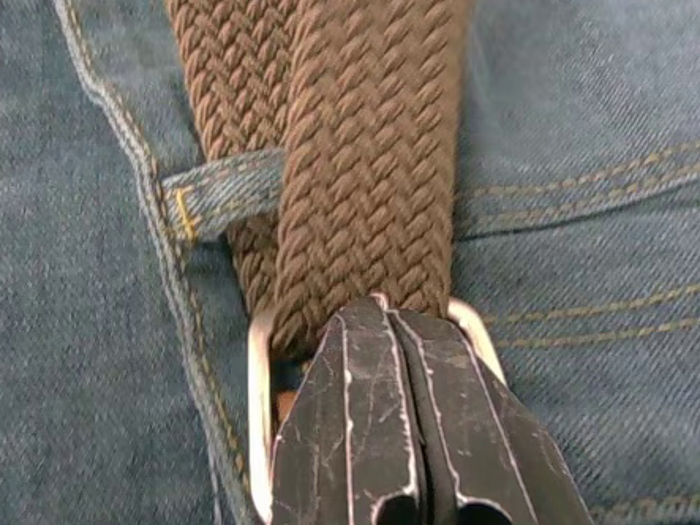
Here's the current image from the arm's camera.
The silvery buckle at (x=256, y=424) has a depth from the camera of 92 millimetres.
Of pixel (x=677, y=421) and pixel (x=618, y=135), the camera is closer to pixel (x=677, y=421).
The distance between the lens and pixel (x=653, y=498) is 90 millimetres.
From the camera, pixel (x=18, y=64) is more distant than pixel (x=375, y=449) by 73 millimetres.
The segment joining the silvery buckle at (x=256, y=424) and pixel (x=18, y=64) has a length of 98 millimetres.
